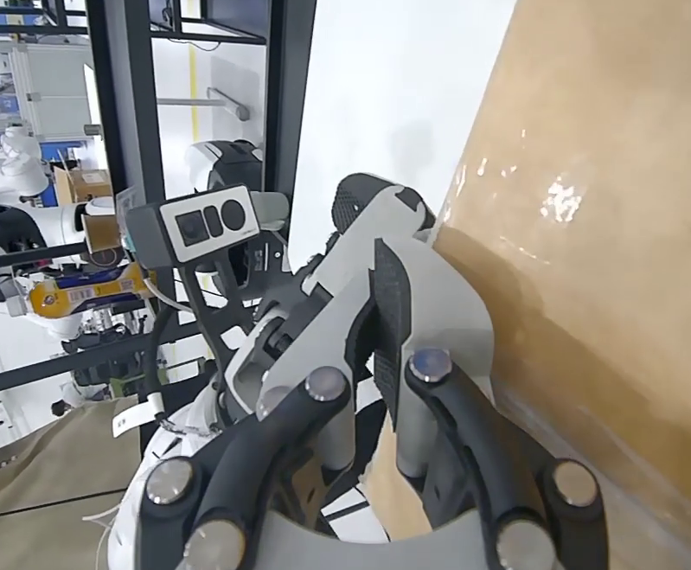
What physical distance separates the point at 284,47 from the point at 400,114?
60.8 cm

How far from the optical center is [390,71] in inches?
13.80

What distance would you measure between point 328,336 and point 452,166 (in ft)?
0.858

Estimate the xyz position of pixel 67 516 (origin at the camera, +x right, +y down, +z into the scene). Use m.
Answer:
(-0.405, 0.339, 0.653)

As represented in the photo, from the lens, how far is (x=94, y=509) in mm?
659

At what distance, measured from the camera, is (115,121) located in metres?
0.759

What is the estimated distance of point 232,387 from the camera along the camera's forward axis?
19.9 cm

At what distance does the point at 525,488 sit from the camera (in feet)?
0.219

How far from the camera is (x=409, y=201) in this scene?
0.497 ft

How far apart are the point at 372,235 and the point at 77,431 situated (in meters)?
0.762

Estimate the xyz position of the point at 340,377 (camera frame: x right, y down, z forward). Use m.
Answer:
(-0.001, 0.018, 0.081)

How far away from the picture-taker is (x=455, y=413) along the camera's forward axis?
75mm

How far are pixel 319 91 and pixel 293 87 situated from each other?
0.451 metres

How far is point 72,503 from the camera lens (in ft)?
2.164

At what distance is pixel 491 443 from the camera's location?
2.79 inches

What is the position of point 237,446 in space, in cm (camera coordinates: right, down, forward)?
(-1.9, 2.8, 7.5)
